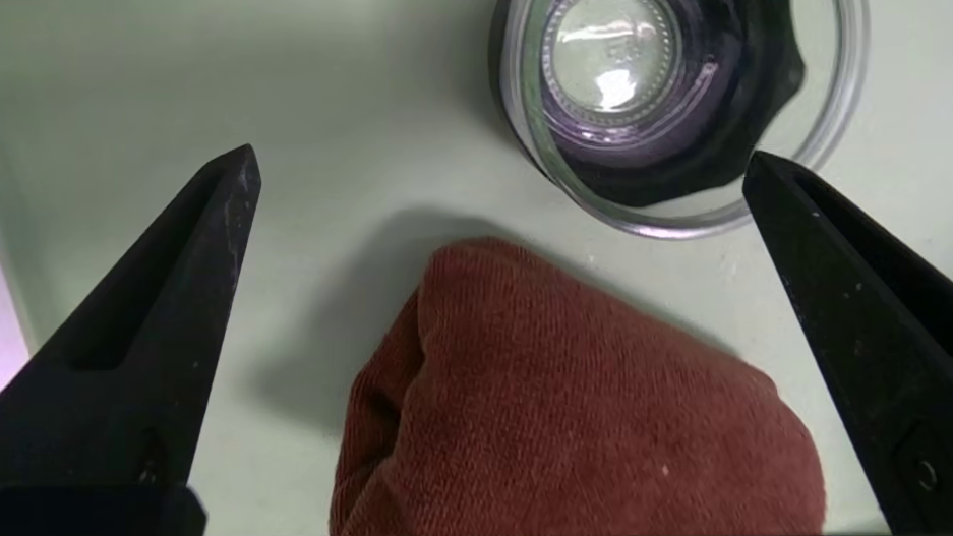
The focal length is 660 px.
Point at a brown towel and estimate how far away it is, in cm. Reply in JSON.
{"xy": [553, 420], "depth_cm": 13.8}
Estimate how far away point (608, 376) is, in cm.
14.7
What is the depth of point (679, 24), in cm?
17.8
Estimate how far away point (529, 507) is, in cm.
13.6
